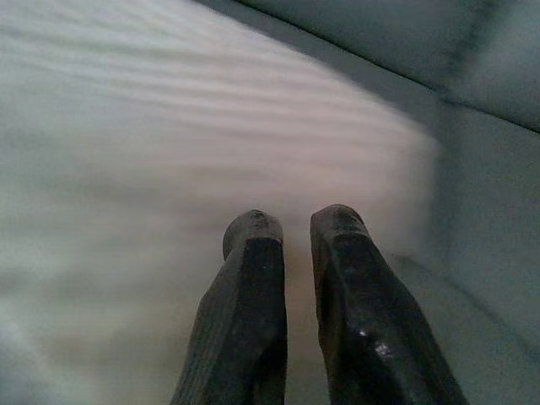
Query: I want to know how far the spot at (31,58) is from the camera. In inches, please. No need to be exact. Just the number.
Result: 7
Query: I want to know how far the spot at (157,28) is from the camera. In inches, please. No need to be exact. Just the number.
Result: 9
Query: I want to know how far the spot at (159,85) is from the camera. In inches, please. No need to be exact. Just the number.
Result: 7
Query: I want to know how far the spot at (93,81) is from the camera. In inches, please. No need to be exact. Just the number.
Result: 7
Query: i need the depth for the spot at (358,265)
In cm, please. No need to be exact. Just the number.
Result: 6
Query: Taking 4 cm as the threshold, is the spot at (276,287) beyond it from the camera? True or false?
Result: True.
